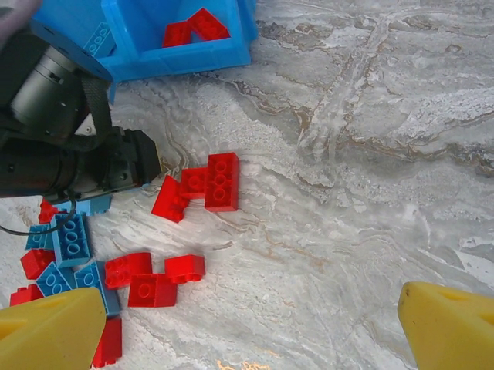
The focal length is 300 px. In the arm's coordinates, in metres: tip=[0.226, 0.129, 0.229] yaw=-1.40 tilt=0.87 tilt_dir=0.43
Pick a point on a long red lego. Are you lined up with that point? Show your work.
Long red lego: pixel (120, 269)
Where the gripper would land, going straight down: (318, 305)
Offset right in the picture ≈ -0.211 m
Offset up in the picture ≈ 0.041 m
Picture right, in the arm's axes = (cos(yaw), sin(yaw)) = (cos(-1.40), sin(-1.40)) = (0.170, -0.985)
Picture up, in the arm's axes = (-sin(yaw), cos(yaw)) = (0.985, 0.170)
Move = offset right × picture right + offset up × picture up = -0.211 × (0.170, -0.985) + 0.041 × (0.985, 0.170) = (0.005, 0.215) m
Goal = tip + move = (0.226, 0.129) + (0.005, 0.215) = (0.231, 0.344) m
Length of the move = √(0.005² + 0.215²) = 0.215 m
Lined up (within 0.02 m)? 0.215 ≥ 0.02, so no
